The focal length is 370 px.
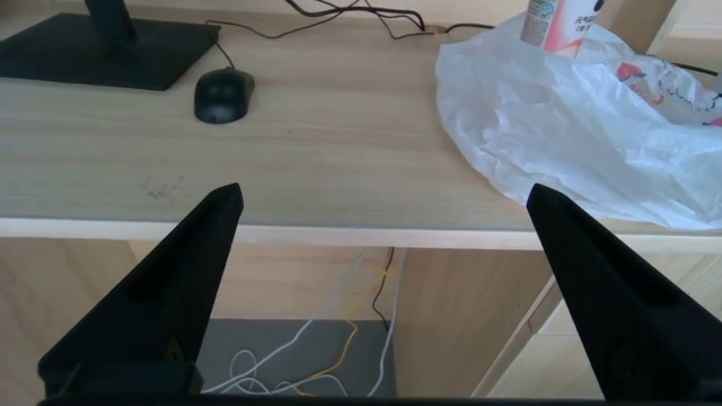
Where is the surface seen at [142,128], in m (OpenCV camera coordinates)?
(-0.201, -0.074, 0.334)

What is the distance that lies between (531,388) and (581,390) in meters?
0.074

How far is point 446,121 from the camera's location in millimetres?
350

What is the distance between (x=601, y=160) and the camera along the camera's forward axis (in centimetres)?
23.8

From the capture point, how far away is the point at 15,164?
0.934 feet

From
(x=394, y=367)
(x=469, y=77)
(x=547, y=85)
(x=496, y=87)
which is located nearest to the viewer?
(x=547, y=85)

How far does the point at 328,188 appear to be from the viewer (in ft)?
0.943

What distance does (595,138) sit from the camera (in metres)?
0.235

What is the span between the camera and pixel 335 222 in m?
0.260

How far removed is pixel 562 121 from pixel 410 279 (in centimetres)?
67.0

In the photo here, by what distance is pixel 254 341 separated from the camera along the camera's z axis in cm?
107.2

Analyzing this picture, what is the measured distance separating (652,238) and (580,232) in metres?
0.226

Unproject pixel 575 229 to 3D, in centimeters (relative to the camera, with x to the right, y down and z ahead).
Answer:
(6.1, 0.6, 10.5)

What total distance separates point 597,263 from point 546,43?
1.031 feet

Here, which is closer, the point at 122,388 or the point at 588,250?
the point at 122,388

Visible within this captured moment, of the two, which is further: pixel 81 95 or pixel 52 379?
pixel 81 95

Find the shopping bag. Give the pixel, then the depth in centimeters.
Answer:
(575, 124), 24.5 centimeters

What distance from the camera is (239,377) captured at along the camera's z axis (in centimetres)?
100.2
